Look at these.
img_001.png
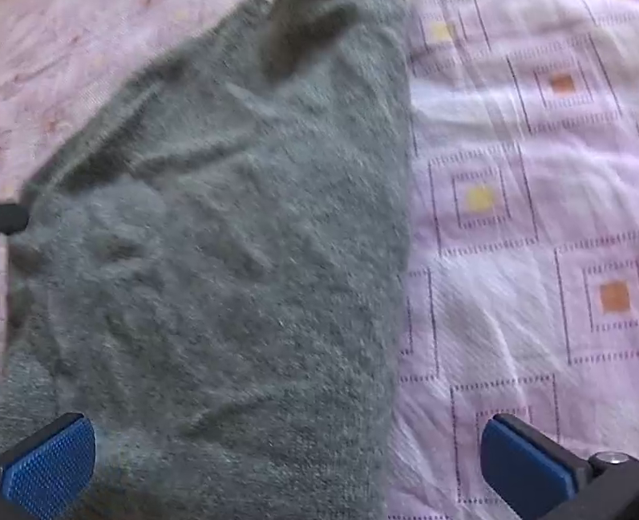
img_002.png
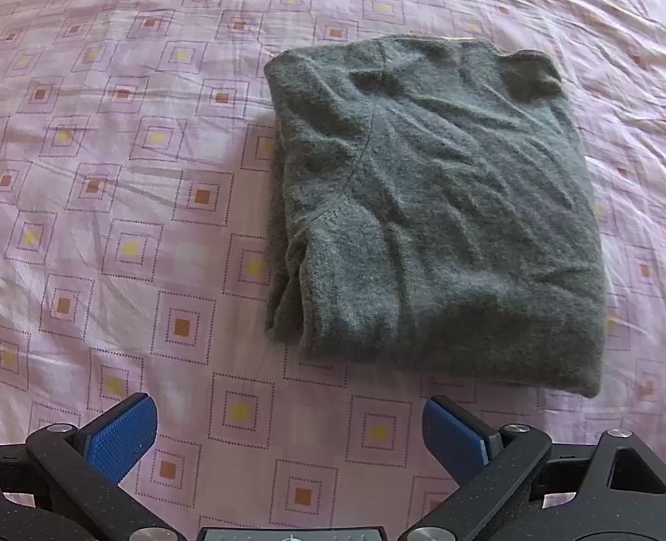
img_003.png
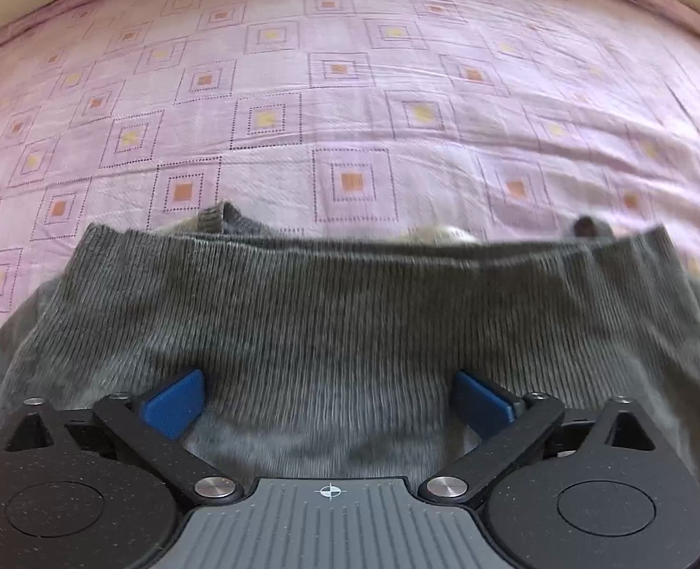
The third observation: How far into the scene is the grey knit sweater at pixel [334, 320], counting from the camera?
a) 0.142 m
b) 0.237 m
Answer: a
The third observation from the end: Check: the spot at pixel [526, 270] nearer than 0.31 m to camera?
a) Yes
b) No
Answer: a
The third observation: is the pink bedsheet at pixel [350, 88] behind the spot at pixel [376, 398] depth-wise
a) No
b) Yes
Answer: b
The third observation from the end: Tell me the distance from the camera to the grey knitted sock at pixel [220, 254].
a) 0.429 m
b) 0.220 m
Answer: b
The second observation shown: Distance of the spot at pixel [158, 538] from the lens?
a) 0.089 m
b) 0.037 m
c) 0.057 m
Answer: c
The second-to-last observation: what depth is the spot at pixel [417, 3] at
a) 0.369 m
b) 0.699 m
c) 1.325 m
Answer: a
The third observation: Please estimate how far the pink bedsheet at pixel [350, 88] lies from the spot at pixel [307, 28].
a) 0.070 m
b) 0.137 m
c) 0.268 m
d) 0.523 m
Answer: a
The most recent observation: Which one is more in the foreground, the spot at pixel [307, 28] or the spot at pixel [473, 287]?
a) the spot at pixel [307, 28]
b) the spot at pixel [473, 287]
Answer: b
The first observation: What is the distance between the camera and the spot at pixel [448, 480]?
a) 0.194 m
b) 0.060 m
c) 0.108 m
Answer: a
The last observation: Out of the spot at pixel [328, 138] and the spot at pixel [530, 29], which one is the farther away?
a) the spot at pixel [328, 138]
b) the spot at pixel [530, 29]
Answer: b
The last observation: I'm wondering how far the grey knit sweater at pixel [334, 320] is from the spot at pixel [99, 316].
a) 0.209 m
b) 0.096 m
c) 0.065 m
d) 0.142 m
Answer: b
